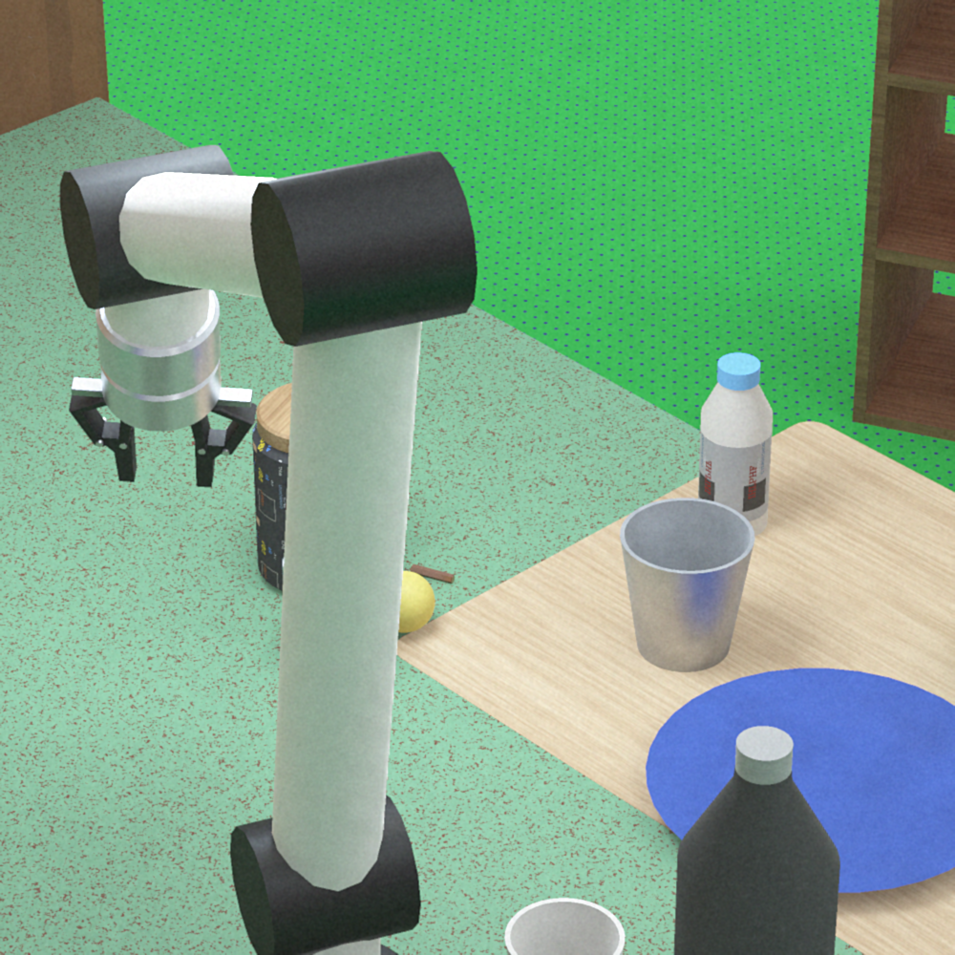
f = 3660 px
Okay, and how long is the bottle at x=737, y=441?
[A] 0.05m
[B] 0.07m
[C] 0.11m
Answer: C
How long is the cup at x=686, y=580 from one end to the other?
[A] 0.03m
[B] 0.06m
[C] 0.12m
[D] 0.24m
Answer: C
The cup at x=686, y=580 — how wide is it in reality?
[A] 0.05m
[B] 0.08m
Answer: B
